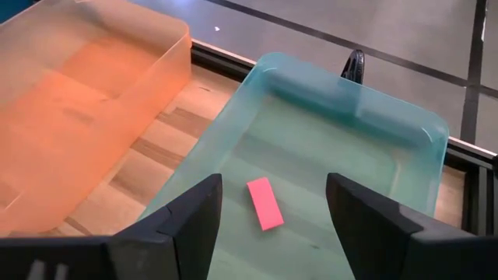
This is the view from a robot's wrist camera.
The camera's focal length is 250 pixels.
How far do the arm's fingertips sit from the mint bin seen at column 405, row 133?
Distance is 21.2 centimeters.
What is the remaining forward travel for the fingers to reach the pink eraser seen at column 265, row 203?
10.9 centimeters or so.
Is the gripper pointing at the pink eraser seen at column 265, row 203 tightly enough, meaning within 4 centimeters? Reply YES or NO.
NO
